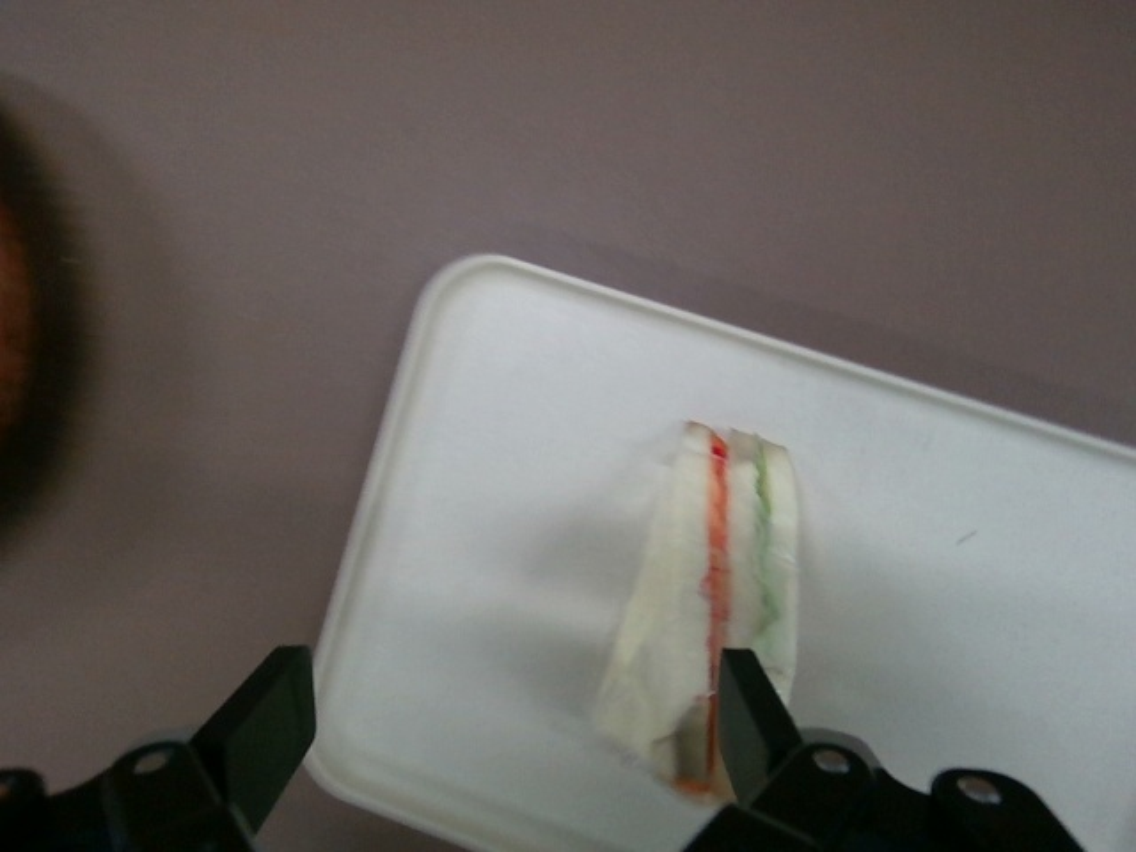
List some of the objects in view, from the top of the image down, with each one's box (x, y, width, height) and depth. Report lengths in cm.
- round black object: [0, 114, 80, 418]; 34.4 cm
- white tray: [307, 257, 829, 595]; 30.5 cm
- sandwich: [593, 422, 206, 379]; 30.7 cm

